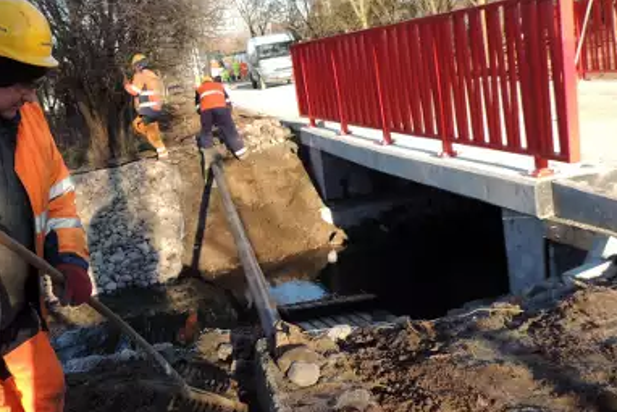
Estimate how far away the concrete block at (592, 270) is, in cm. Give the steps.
Opposite edges: (562, 275), (615, 269)
Real size ≈ 33.9 cm
Size in the image = √((615 − 562)² + (275 − 269)²) = 53 px
Focal length ≈ 660 px
Distance = focal length × real size / size in the image = 660 × 33.9 / 53 = 422.2 cm
